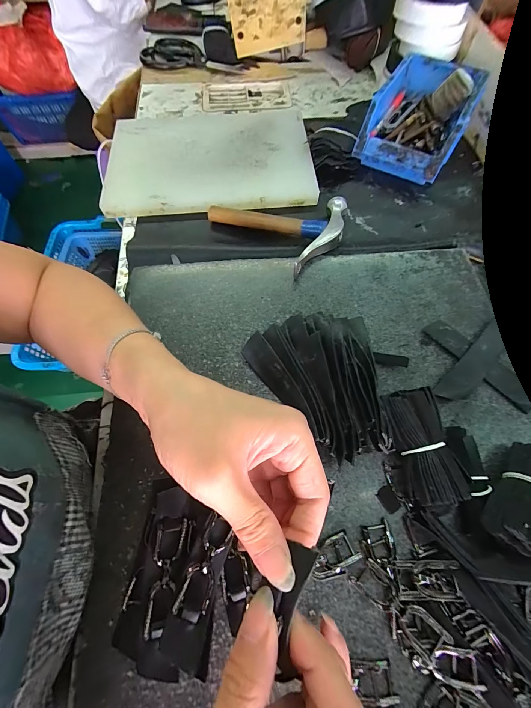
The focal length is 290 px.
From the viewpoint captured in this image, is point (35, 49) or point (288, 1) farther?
point (35, 49)

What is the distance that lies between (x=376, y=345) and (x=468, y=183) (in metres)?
0.316

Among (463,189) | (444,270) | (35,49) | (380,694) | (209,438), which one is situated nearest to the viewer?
(209,438)

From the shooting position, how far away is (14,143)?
1.506 m

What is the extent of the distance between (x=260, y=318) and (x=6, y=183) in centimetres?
183.7

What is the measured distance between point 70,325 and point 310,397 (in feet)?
0.637

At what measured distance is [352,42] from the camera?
19.35 inches

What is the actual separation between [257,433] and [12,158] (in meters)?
2.080

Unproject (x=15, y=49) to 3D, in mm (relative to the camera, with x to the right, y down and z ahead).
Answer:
(-1071, -1304, 1259)

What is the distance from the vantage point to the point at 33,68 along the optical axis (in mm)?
1313

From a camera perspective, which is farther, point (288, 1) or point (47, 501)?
point (288, 1)

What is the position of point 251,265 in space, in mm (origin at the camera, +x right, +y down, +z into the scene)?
(-17, -107, 353)

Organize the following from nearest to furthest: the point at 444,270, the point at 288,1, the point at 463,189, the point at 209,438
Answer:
the point at 209,438 < the point at 444,270 < the point at 463,189 < the point at 288,1

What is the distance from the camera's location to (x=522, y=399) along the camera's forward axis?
282 millimetres

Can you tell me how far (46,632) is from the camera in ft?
0.599

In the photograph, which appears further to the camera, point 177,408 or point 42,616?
point 42,616

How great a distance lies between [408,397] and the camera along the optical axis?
254 mm

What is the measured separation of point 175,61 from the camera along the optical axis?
1.754 ft

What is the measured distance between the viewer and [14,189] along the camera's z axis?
4.761 ft

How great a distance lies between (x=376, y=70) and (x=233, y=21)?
0.844ft

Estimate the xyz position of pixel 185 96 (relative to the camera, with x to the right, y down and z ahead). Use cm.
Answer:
(-13.5, -43.6, 49.9)

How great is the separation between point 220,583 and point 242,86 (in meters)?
0.704

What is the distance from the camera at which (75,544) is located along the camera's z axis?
201 mm
